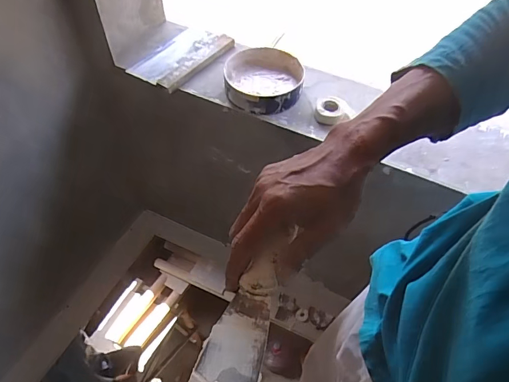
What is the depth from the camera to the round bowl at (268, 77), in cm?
73.8
